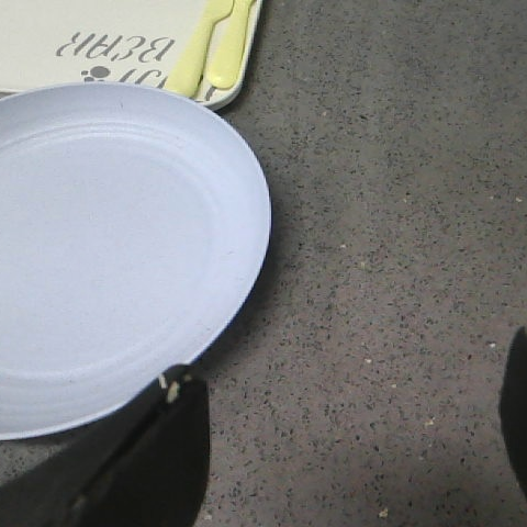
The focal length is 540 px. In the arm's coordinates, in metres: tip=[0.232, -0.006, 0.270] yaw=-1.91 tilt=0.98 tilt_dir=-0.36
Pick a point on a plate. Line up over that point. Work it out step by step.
Plate: pixel (132, 203)
Going straight down, the gripper lands at: (347, 524)
Gap right in the image ≈ -0.131 m
Gap up in the image ≈ 0.180 m
Image right, in the arm's axes = (cos(yaw), sin(yaw)) = (cos(-1.91), sin(-1.91)) = (-0.333, -0.943)
Image up, in the arm's axes = (-sin(yaw), cos(yaw)) = (0.943, -0.333)
Move = gap right × image right + gap up × image up = -0.131 × (-0.333, -0.943) + 0.180 × (0.943, -0.333) = (0.213, 0.064) m
New position = tip + move = (0.232, -0.006) + (0.213, 0.064) = (0.445, 0.058) m
Length of the move = √(0.213² + 0.064²) = 0.222 m
Lined up before moving (within 0.02 m)? 0.222 ≥ 0.02, so no
